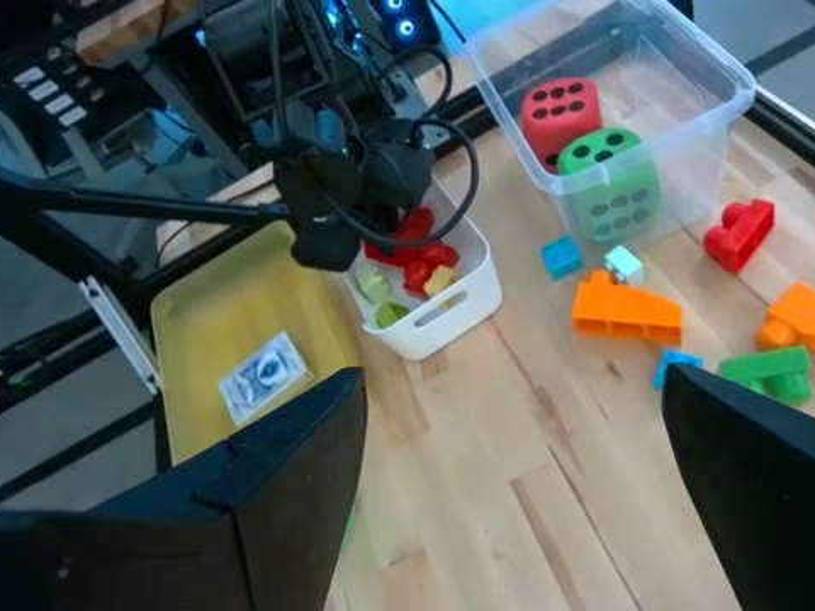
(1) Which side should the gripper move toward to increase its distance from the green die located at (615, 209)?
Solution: Left.
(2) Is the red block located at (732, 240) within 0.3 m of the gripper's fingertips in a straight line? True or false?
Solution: False.
